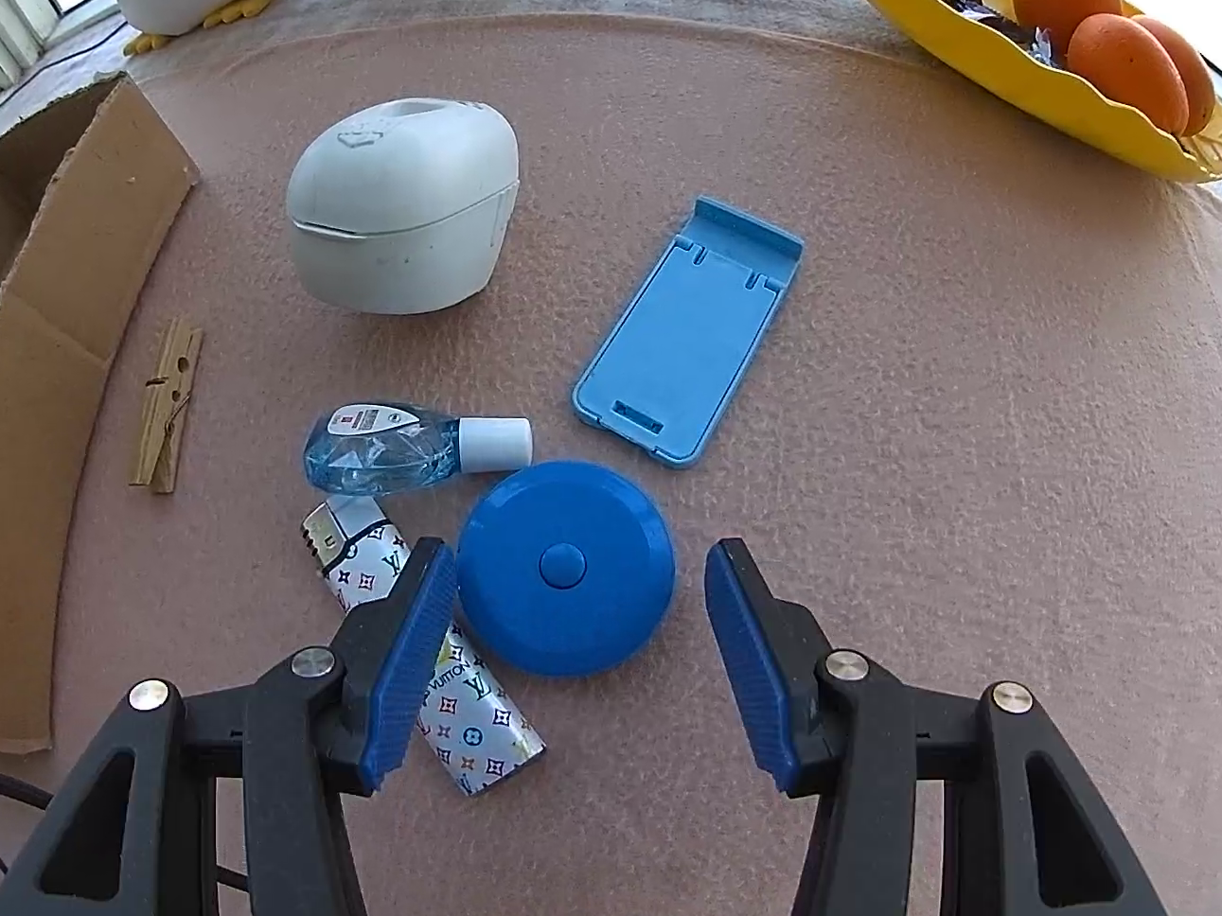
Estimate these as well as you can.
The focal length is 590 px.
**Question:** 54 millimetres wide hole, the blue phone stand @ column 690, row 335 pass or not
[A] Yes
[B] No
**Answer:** A

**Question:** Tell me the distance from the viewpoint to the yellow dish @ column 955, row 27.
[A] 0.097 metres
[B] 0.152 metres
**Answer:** B

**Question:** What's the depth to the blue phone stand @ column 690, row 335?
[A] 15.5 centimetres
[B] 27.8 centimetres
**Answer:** A

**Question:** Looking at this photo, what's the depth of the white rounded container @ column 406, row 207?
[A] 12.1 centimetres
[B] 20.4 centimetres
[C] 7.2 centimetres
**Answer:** A

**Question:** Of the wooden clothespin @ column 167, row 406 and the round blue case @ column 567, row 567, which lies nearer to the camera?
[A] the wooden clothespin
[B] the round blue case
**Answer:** B

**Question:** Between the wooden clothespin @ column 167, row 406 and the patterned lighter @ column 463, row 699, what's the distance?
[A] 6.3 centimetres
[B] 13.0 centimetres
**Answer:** B

